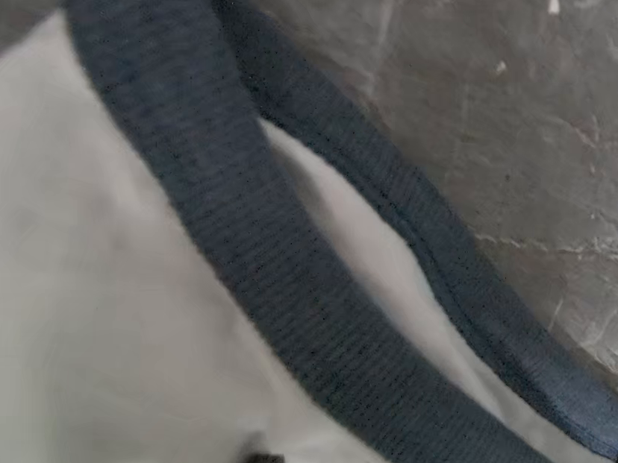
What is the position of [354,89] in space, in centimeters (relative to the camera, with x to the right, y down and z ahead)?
(0.8, -2.4, 8.8)

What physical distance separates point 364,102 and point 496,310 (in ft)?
0.15

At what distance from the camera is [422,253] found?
93mm

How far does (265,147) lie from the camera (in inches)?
3.24

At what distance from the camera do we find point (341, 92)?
0.09m

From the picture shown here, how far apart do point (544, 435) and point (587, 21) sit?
8.4 centimetres

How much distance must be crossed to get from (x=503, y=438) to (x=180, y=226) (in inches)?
2.82

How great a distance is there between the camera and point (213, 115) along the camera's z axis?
8.0 cm

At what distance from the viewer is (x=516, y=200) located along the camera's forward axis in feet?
0.32

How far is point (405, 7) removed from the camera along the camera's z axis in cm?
8.6

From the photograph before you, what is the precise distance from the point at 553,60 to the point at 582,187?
2.6 cm

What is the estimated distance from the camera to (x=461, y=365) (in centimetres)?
9.8

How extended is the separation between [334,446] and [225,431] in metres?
0.02

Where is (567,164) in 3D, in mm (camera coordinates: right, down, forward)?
(54, -13, 95)

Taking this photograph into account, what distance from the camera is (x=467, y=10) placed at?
0.09 meters

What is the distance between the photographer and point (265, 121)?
8.6cm

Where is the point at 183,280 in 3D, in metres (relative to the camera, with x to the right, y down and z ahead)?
(-0.018, 0.007, 0.087)

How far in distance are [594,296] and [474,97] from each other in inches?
2.07
